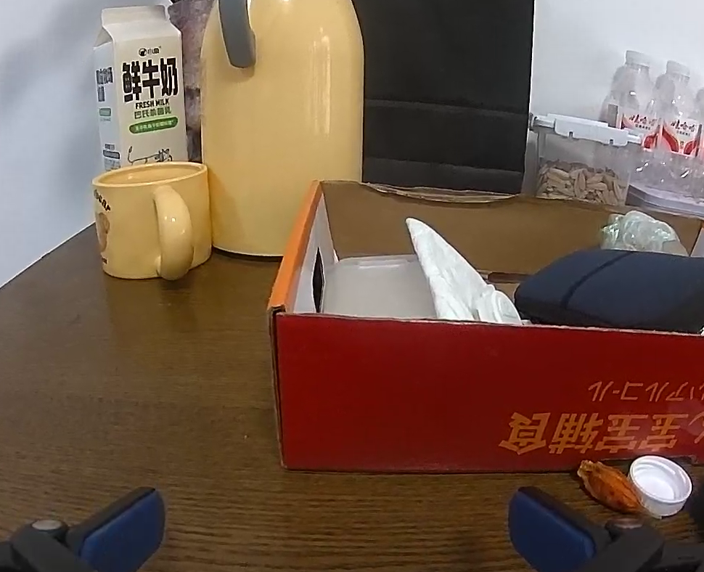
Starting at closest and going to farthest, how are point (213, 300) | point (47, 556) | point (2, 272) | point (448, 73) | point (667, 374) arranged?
point (47, 556), point (667, 374), point (213, 300), point (448, 73), point (2, 272)

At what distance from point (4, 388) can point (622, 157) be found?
56.0 cm

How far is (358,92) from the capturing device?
17.25 inches

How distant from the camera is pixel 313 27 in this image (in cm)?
38.6

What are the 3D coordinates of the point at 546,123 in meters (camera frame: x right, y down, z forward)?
(0.194, -0.168, 0.506)

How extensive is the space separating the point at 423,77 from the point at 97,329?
0.389m

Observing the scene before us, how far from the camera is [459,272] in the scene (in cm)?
28.0

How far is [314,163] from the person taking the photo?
422 mm

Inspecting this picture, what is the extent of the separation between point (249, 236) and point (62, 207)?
0.432 m

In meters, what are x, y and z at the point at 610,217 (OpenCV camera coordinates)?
(0.197, -0.057, 0.382)

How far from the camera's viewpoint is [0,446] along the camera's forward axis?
8.19 inches

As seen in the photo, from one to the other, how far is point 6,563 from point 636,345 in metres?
0.199

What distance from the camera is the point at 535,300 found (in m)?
0.297

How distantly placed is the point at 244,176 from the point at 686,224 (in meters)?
0.363

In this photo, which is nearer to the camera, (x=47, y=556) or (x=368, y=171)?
(x=47, y=556)

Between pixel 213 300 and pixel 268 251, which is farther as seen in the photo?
pixel 268 251

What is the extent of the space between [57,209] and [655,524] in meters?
0.784

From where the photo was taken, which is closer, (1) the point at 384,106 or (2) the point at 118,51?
(2) the point at 118,51

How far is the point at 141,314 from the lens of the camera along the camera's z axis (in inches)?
13.37

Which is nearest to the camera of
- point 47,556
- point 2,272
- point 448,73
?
point 47,556

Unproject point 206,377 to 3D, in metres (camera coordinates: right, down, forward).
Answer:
(-0.076, 0.047, 0.272)

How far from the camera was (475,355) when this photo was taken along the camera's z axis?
18.1 centimetres

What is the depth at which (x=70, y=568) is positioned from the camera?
69 mm
